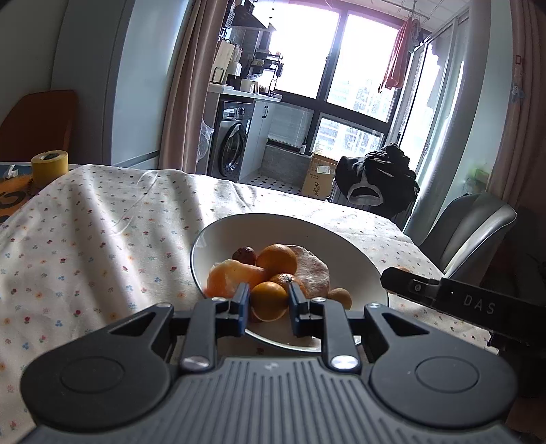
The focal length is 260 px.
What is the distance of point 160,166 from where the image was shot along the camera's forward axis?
1.117 meters

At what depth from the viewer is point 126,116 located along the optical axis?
0.785m

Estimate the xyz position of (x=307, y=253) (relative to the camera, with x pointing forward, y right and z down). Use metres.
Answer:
(0.292, 0.044, 0.030)

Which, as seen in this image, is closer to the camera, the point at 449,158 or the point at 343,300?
the point at 343,300

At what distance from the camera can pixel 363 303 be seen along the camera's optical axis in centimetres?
24.7

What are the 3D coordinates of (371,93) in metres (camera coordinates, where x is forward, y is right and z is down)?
(2.252, 1.071, -1.421)

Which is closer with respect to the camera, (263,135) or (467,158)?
(467,158)

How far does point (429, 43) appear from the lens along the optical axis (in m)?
1.407

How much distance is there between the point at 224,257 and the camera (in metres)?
0.262

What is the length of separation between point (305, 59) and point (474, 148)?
211.4 cm

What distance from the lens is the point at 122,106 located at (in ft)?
2.427

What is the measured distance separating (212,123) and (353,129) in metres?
1.699

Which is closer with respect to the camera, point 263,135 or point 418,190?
point 418,190

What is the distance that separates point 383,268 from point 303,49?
2796 mm

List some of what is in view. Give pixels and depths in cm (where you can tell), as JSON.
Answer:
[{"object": "small yellowish fruit", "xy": [340, 296]}, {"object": "dark brown fruit", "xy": [244, 254]}, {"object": "peeled citrus", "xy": [227, 277], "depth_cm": 17.9}, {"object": "white bowl", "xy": [218, 236], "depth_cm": 27.0}]

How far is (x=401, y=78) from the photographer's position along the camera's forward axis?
155.5cm

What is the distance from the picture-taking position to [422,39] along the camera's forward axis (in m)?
1.408

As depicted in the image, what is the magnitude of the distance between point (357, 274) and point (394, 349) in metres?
0.230
